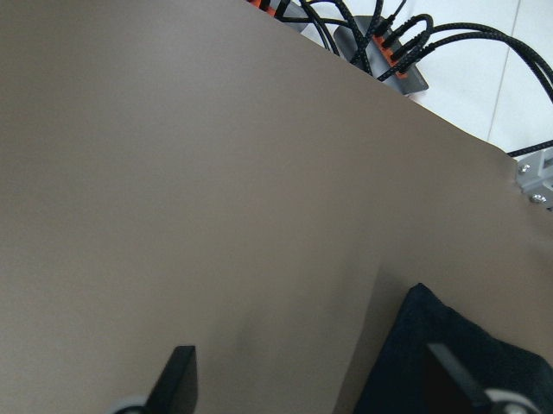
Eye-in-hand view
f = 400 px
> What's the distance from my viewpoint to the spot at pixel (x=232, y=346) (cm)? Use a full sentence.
The spot at pixel (x=232, y=346) is at a depth of 22.4 centimetres.
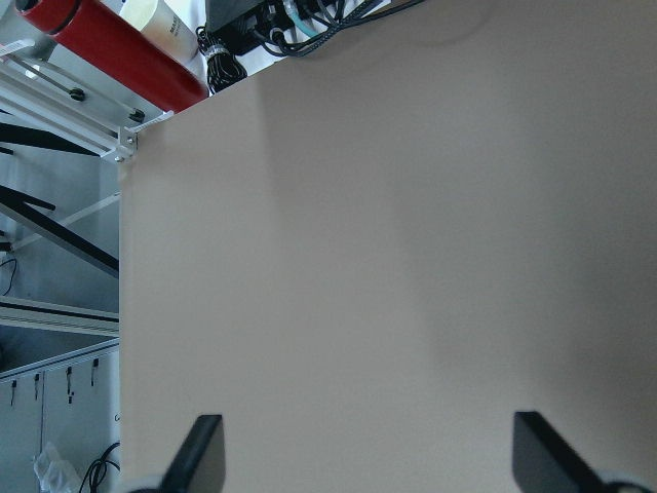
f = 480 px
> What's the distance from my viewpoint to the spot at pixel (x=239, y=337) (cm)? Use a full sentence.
The spot at pixel (x=239, y=337) is at a depth of 45.0 centimetres.
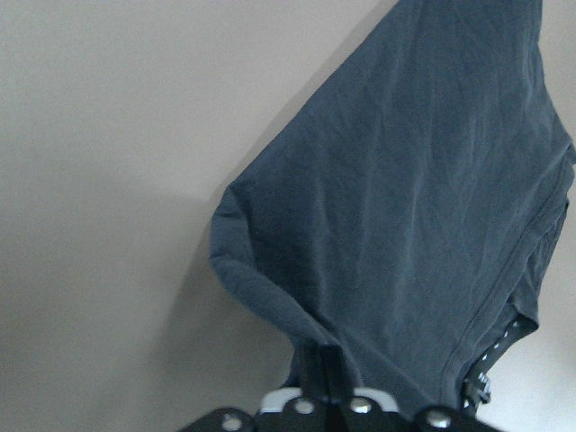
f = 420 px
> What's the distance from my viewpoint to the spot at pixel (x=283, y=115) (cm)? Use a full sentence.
The spot at pixel (x=283, y=115) is at a depth of 23.2 centimetres.
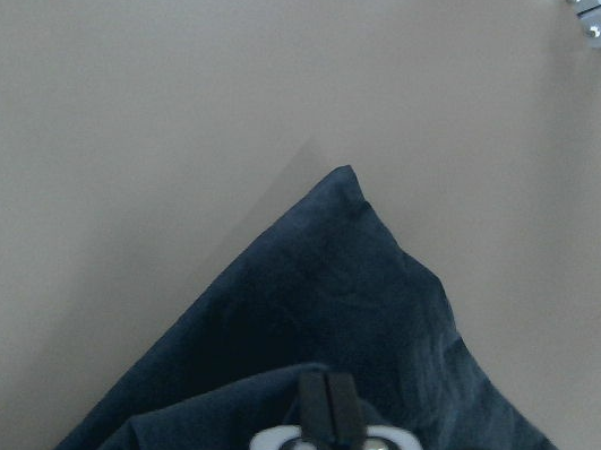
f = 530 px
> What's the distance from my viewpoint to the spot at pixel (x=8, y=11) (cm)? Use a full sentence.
The spot at pixel (x=8, y=11) is at a depth of 22.7 centimetres.
